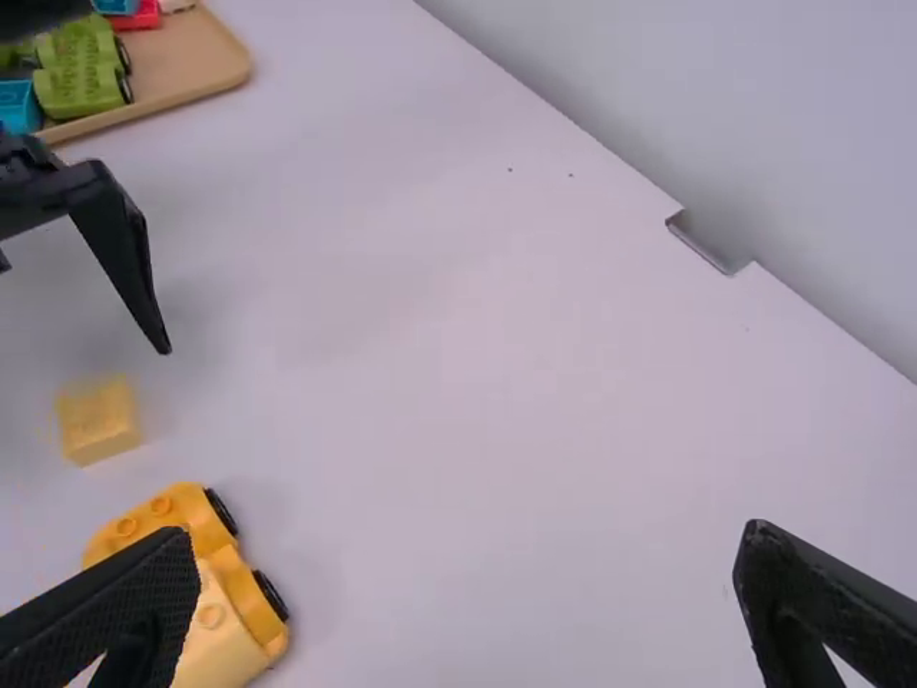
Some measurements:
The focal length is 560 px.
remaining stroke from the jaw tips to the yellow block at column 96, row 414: 18cm
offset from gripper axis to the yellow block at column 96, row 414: 19cm left and 8cm down
